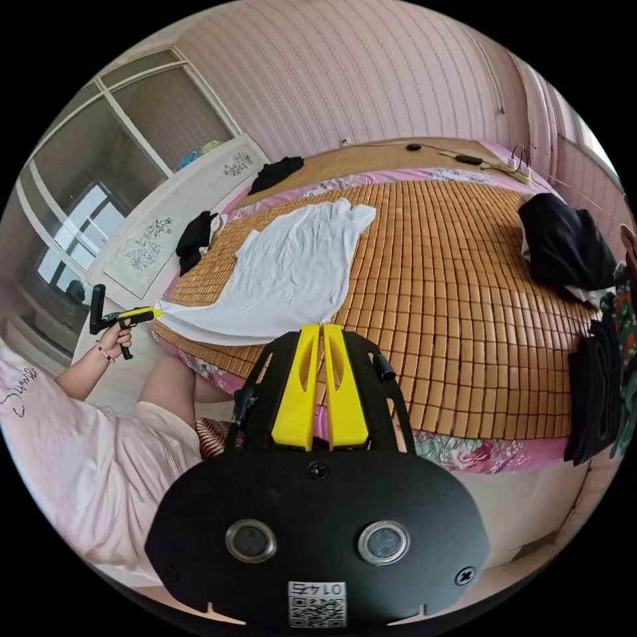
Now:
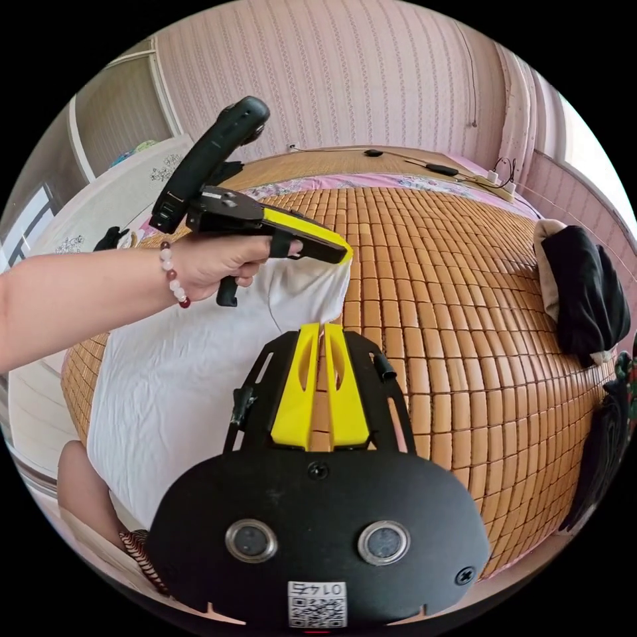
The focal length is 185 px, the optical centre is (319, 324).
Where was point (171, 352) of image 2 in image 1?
[286, 275]
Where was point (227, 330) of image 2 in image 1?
[322, 261]
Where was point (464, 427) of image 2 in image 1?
[442, 298]
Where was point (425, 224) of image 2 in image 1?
[440, 207]
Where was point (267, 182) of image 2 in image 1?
[330, 177]
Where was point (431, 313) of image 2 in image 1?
[429, 251]
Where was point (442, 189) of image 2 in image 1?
[464, 178]
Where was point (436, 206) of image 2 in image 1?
[452, 192]
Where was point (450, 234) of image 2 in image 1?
[456, 213]
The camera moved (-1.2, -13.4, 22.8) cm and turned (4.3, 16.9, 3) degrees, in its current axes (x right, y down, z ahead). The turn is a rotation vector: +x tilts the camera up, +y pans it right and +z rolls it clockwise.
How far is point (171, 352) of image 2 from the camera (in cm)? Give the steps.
In image 1: (286, 275)
Lens distortion: too large to triangulate
Estimated depth ≈ 23.2 cm
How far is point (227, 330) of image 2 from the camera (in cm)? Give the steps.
In image 1: (322, 261)
Lens distortion: small
With the camera's turn undone = (322, 261) rotated by (-4.3, -16.9, -3) degrees = (264, 275)
Disparity in y = 275 − 330 = -55 px
Pixels from centre = 275 − 324 = -49 px
Depth = (focal length × move down − pixels from centre × move ahead) ÷ disparity = (185 × (-13.4) − (-49) × 22.8) ÷ (-55) = (-2479 − (-1117.2)) ÷ (-55) = -1361.8 ÷ (-55) = 24.8 cm
